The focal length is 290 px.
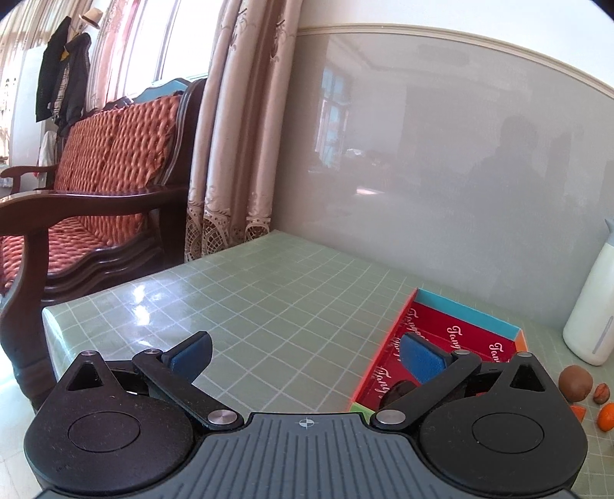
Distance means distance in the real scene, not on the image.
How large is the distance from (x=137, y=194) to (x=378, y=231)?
54.2 cm

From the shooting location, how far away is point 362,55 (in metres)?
0.506

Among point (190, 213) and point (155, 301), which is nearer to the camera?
point (155, 301)

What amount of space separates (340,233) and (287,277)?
239 mm

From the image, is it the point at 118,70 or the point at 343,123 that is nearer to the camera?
the point at 343,123

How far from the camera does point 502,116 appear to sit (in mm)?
401

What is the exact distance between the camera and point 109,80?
113.1 cm

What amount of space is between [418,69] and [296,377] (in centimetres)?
59.8

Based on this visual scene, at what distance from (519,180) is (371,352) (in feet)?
1.424

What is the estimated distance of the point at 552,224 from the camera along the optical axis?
398 mm

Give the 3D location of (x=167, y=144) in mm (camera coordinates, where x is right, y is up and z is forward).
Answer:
(-376, 323, 656)

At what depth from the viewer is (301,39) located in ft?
1.842

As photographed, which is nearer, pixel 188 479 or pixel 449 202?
pixel 188 479

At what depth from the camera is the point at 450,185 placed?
495 mm

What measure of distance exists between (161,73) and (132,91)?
1.251 feet

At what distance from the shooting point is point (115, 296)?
30.2 centimetres

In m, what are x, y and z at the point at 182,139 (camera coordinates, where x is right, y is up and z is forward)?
(-0.324, 0.327, 0.648)

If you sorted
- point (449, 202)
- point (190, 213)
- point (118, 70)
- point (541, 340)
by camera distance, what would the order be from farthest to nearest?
point (118, 70), point (190, 213), point (449, 202), point (541, 340)

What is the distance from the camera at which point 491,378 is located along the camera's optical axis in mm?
78

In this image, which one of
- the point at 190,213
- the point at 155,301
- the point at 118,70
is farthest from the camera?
the point at 118,70

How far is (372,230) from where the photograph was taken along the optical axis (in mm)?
600

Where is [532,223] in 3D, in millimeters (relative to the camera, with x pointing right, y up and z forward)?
(433, 80, 422)

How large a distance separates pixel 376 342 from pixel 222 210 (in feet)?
1.483
